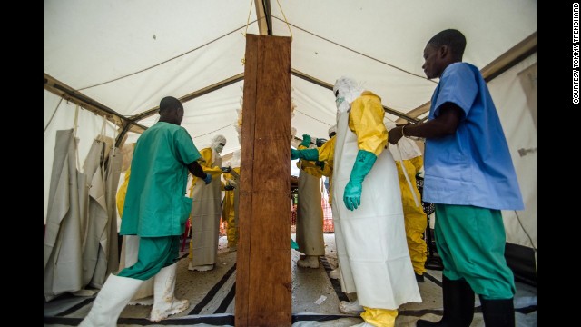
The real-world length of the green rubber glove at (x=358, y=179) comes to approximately 0.38 m.
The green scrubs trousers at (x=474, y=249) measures 0.39 m across.
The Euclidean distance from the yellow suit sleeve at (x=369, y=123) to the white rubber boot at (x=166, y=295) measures 1.95 m.
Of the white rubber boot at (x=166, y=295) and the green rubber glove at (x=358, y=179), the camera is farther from the white rubber boot.
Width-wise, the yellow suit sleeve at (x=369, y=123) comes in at 0.23 m.
